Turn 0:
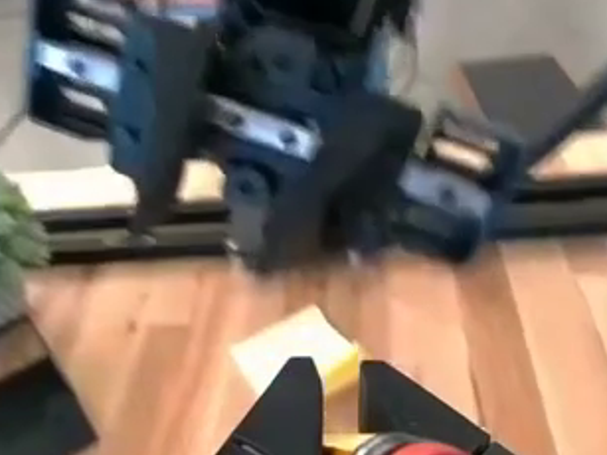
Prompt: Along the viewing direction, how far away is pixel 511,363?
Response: About 0.458 m

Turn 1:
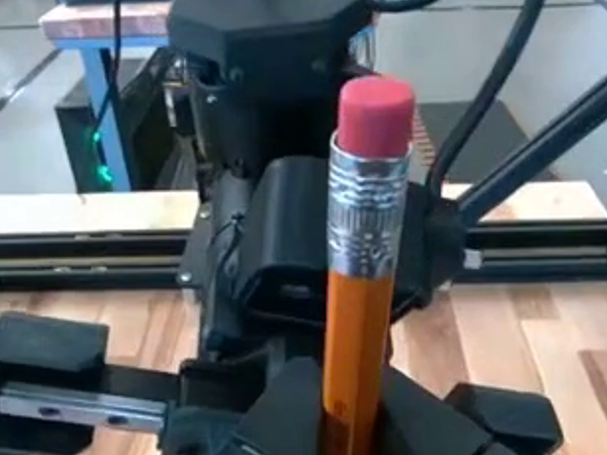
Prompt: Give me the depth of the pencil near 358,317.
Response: About 0.080 m

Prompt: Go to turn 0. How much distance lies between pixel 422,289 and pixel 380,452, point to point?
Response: About 0.479 m

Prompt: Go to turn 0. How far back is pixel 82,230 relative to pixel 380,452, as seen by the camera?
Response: About 0.584 m

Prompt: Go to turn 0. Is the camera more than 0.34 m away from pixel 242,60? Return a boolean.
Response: False

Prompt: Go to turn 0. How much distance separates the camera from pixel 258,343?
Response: About 0.493 m

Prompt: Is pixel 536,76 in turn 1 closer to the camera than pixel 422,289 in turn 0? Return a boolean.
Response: False

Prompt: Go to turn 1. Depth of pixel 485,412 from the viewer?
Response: About 0.202 m

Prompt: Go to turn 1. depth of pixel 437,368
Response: About 0.498 m

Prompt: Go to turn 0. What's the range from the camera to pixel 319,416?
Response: About 0.079 m

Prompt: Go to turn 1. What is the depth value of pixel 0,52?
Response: About 4.207 m

